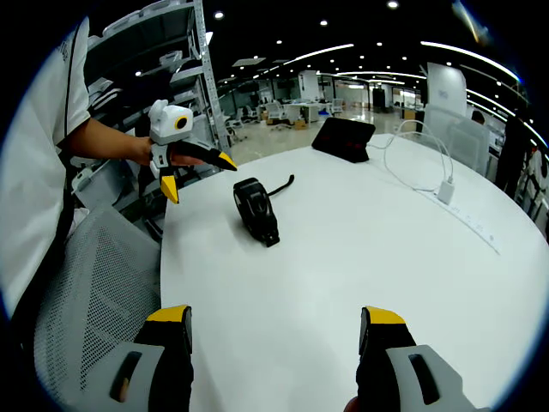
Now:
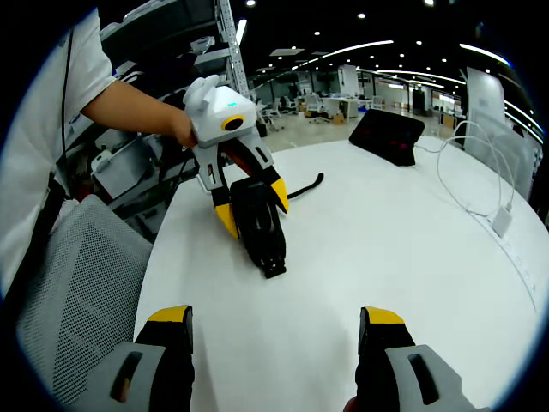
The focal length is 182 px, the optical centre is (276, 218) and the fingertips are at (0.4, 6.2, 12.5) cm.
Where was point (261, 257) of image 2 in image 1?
[261, 233]
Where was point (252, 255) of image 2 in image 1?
[253, 235]
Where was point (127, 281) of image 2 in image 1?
[142, 279]
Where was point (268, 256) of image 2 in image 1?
[266, 231]
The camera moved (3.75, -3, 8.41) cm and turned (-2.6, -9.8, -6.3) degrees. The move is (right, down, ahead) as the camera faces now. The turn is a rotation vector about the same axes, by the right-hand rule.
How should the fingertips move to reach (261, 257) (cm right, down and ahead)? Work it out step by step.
Match in image 1: (261, 233)
Lens distortion: small
Corrected for the turn = (261, 233) rotated by (2.6, 9.8, 6.3) degrees = (291, 225)
Disparity in y = 225 - 257 = -32 px
Pixels from centre = 225 - 218 = 7 px
Depth = (focal length * move down - pixels from centre * move ahead) / disparity = (182 * (-3) - 7 * 8.41) / (-32) = (-546 - 58.87) / (-32) = -604.87 / (-32) = 18.9 cm
Right of the camera ~ -1.7 cm
Down from the camera ~ 4.1 cm
Offset = (right, down, depth) - fingertips = (-1.7, 4.1, 18.9) - (0.4, 6.2, 12.5) = (-2.1, -2.1, 6.4) cm
Is that point where the fingertips would close? no
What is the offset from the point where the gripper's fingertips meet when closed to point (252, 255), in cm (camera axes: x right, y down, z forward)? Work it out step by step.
Match in image 1: (253, 235)
Lens distortion: small
Corrected for the turn = (253, 235) rotated by (2.6, 9.8, 6.3) degrees = (283, 226)
Disparity in x = 283 - 252 = 31 px
Pixels from centre = 283 - 276 = 7 px
Depth = (focal length * move right - pixels from centre * move ahead) / disparity = (182 * 3.75 - 7 * 8.41) / 31 = (682.5 - 58.87) / 31 = 623.63 / 31 = 20.1 cm
Right of the camera = (x - centre x) * depth / focal length = (252 - 276) * 20.1 / 182 = -2.7 cm
Down from the camera = (y - centre y) * depth / focal length = (255 - 218) * 20.1 / 182 = 4.1 cm
Offset = (right, down, depth) - fingertips = (-2.7, 4.1, 20.1) - (0.4, 6.2, 12.5) = (-3.1, -2.1, 7.6) cm
Is that point where the fingertips would close? no
